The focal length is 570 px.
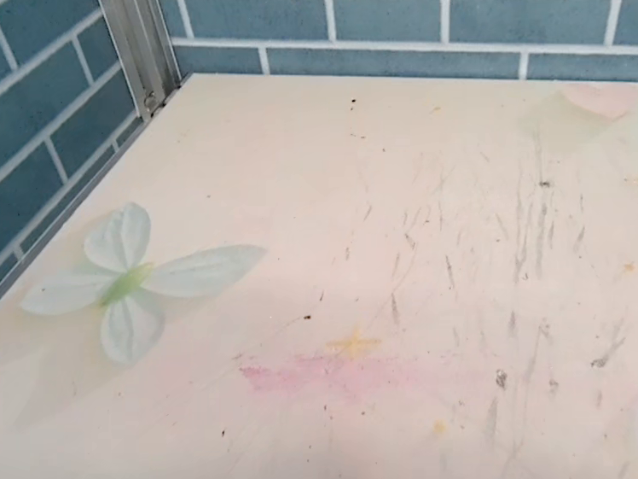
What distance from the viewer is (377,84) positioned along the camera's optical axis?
1.417 ft

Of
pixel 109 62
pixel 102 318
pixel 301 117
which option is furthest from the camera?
pixel 109 62

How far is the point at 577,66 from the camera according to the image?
435mm

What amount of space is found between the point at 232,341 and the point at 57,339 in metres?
0.084

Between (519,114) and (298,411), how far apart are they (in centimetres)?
24.9

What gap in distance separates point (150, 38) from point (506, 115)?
0.299m

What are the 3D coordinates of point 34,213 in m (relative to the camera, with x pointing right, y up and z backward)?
(-0.192, 0.017, -0.423)

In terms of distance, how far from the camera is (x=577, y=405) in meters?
0.216

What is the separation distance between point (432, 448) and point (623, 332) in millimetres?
100

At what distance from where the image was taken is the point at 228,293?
29.3 cm

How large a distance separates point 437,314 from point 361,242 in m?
0.063

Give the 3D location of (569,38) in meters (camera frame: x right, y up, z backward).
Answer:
(0.195, 0.144, -0.425)

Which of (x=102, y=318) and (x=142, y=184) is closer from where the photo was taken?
(x=102, y=318)

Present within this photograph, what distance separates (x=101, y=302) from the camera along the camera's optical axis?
0.985 feet

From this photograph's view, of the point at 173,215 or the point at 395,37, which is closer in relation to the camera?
the point at 173,215

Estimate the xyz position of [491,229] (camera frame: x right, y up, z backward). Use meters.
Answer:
(0.094, 0.004, -0.299)

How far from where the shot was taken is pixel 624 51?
1.371 ft

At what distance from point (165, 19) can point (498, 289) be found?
0.380 meters

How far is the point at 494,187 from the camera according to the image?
1.065 ft

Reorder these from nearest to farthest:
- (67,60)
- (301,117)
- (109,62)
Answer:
(301,117) → (67,60) → (109,62)

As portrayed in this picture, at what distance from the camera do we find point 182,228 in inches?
13.21

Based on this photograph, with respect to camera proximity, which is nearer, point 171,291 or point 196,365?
point 196,365

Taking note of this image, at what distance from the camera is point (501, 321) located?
253 mm
